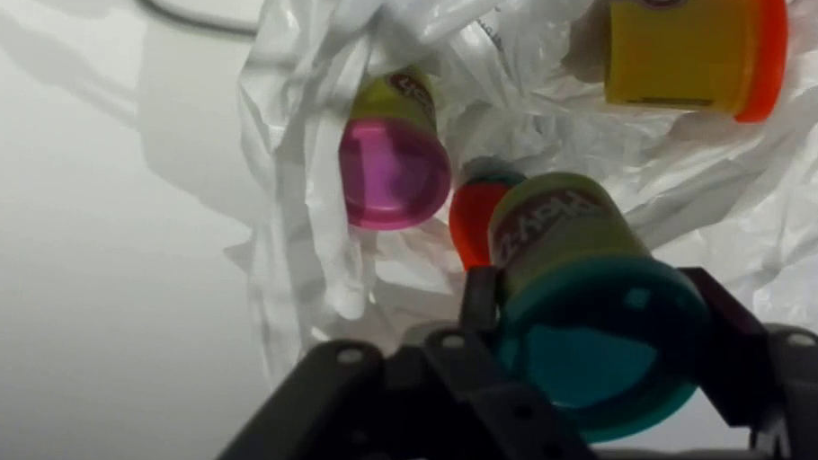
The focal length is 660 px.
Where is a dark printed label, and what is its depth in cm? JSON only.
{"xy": [558, 205], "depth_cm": 16.8}
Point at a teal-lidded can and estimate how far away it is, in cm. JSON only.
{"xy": [591, 293], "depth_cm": 13.9}
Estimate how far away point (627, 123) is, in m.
0.277
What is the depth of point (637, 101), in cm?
23.6
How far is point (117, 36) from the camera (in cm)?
25.8
